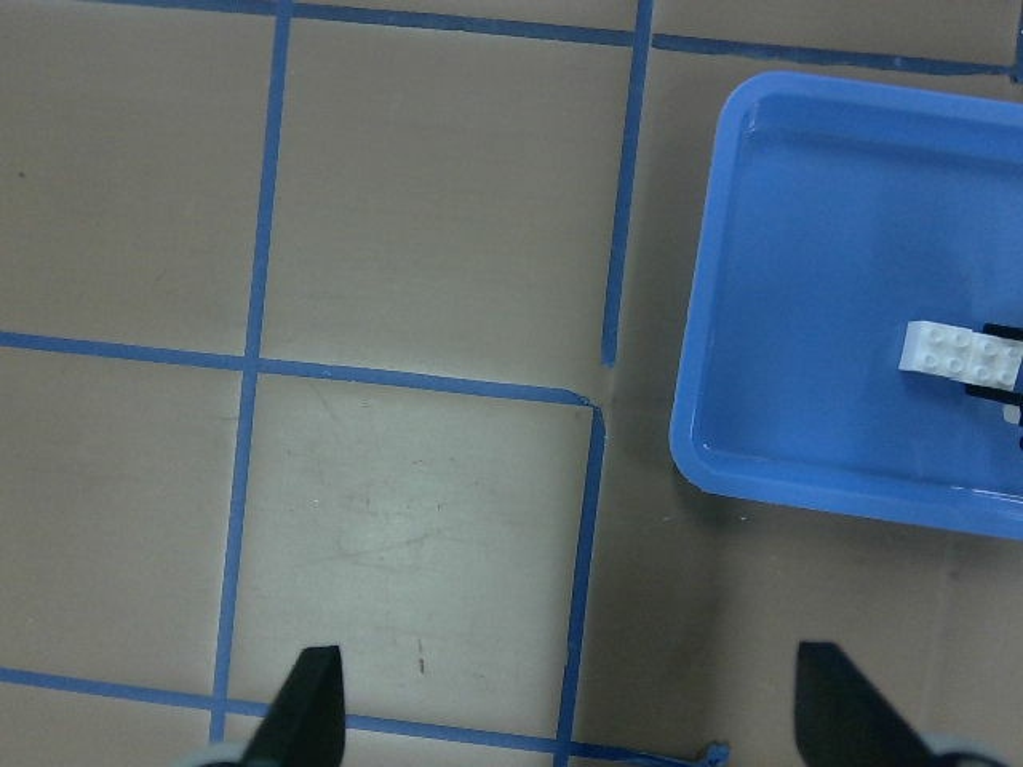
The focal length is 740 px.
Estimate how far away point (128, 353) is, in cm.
51.7
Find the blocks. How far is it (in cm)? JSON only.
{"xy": [959, 352], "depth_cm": 46.7}
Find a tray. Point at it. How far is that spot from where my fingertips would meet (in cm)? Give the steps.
Where the fingertips would meet: pixel (573, 651), depth ≈ 16.0 cm
Tray: pixel (831, 321), depth ≈ 49.0 cm
Forward = object depth − fingertip depth = 49.0 − 16.0 = 33.0 cm
Right of the fingertips ≈ 19.6 cm
Down from the fingertips ≈ -9.8 cm
Straight-line distance = √(forward² + right² + down²) = √(33.0² + 19.6² + (-9.8)²) = 39.6 cm
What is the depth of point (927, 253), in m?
0.485
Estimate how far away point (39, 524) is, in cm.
52.4
